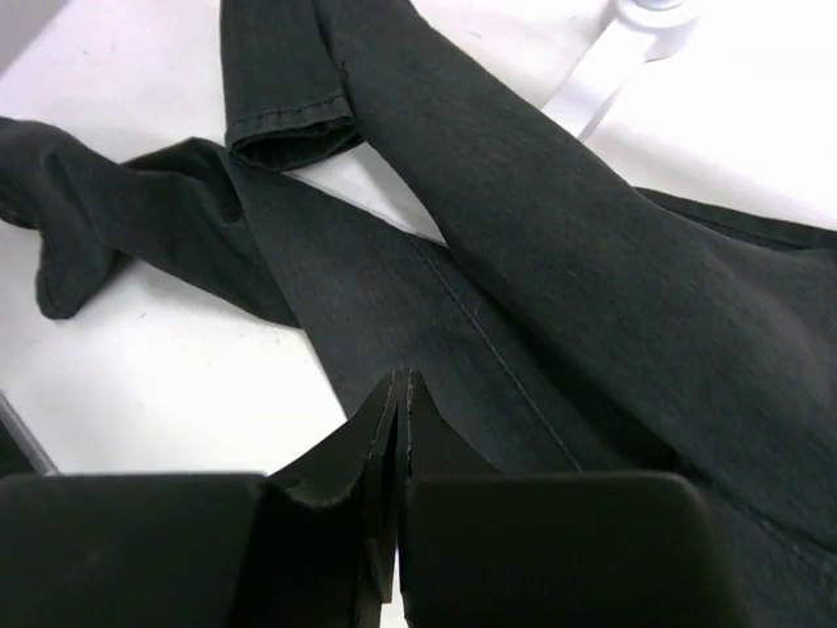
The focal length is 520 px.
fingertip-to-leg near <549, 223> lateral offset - Right by 67 mm.
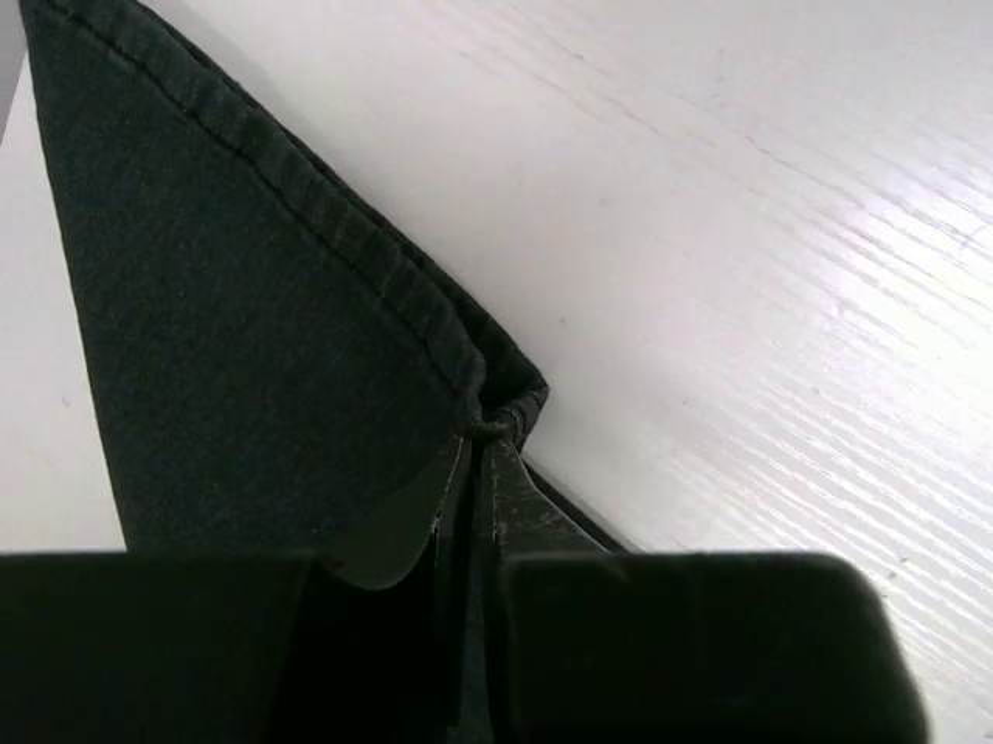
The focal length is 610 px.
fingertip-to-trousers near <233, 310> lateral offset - Left by 76 mm.
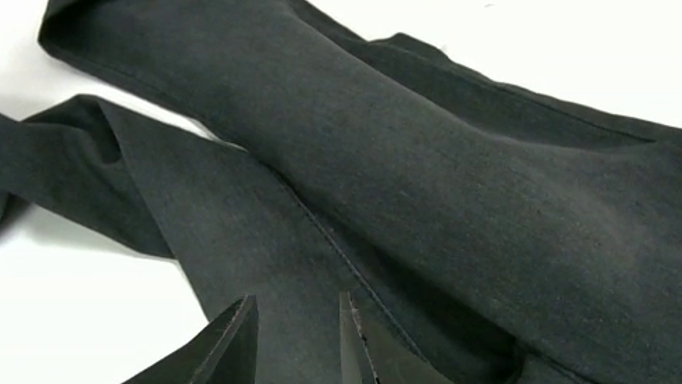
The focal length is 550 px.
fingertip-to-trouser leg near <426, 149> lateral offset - Right by 62 mm.
